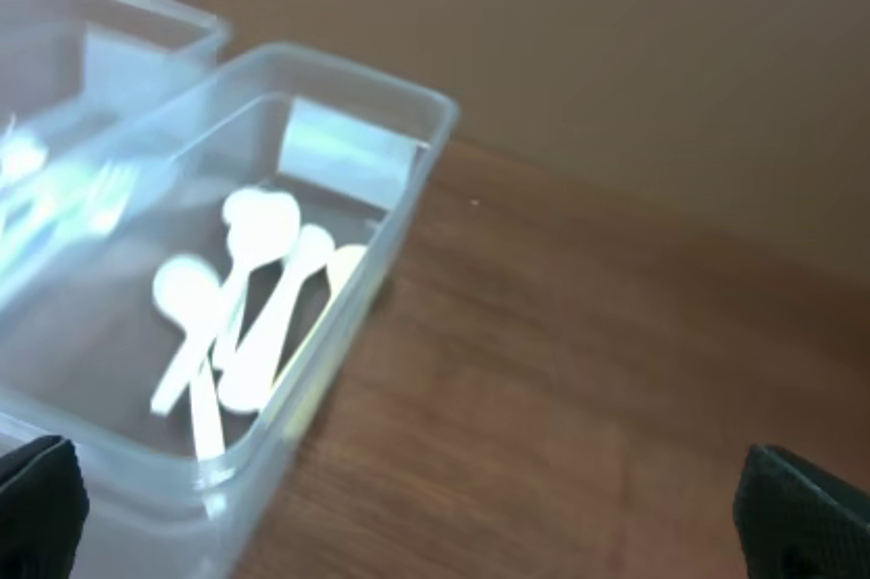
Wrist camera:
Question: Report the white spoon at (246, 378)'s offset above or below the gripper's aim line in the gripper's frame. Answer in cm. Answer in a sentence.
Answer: Move 12.3 centimeters down.

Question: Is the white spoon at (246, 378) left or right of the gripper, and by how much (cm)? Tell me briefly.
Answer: Estimate: 7.7 centimeters to the left.

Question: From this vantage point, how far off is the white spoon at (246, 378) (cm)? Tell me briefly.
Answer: Approximately 31.4 centimeters.

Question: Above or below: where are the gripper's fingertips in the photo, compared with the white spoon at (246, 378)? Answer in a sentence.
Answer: The gripper's fingertips appear below the white spoon at (246, 378) in the photo.

